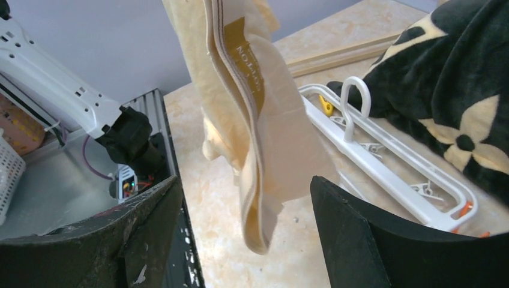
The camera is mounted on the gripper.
How far away is the yellow clip located at (x=328, y=107) from the hand's fingertips, in millimeters?
Answer: Approx. 415 millimeters.
